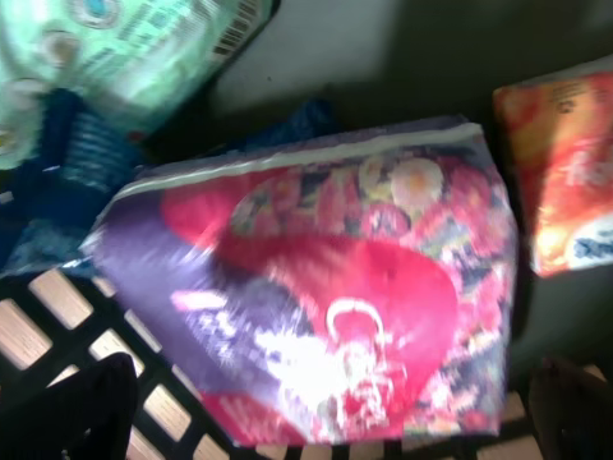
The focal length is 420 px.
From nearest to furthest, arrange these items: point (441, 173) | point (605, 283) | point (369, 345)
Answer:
point (441, 173)
point (369, 345)
point (605, 283)

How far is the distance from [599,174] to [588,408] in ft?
0.31

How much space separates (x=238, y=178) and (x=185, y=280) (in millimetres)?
33

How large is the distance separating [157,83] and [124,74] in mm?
12

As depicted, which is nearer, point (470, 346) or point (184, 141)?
point (470, 346)

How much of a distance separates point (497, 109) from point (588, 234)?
0.06 m

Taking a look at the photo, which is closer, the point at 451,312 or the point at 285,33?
the point at 451,312

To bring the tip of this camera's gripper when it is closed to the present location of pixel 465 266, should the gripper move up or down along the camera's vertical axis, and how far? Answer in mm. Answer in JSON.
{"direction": "up", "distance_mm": 24}

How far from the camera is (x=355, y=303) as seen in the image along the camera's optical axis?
0.389 ft

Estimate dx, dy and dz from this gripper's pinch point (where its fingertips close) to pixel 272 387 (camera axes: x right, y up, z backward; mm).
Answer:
(-16, -19, -46)

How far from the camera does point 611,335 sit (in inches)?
7.00

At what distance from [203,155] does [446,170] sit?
4.61 inches

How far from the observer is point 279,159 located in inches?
4.86

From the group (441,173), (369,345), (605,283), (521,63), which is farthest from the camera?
(605,283)

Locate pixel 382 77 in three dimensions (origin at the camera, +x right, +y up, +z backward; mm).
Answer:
(30, 61, -163)

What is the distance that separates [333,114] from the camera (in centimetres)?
16.8

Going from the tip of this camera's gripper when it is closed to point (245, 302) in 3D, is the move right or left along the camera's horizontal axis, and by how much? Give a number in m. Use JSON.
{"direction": "left", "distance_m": 0.022}

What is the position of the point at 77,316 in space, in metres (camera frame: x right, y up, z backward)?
(-0.097, -0.037, -0.181)

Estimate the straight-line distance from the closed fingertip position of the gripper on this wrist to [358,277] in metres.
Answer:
0.03

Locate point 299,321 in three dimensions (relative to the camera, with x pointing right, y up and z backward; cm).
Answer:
(-0.2, -2.7, -12.2)

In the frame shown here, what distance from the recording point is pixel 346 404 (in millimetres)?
142

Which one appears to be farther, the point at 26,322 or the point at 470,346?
the point at 26,322

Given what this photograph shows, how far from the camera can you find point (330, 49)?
16.3 centimetres

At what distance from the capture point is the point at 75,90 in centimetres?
13.8

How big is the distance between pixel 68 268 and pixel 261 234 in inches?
3.21

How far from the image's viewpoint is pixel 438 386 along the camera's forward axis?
5.49 inches

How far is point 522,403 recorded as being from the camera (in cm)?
18.4
